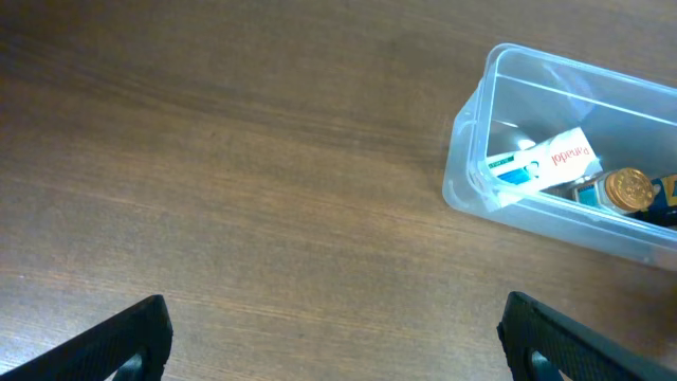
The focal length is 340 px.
How far does the arm still need to advance before the fingertips are even with the bottle at column 617, row 192? Roughly is fine.
8 inches
How far does the arm still need to advance before the fingertips are even with the container at column 544, row 94? Roughly is fine.
10 inches
For alignment with the container at column 544, row 94, what lateral step should the arm take? Roughly is fine.
Right by 8 inches
In this wrist-cam shot, is the bottle at column 617, row 192 right of the fingers?
Yes
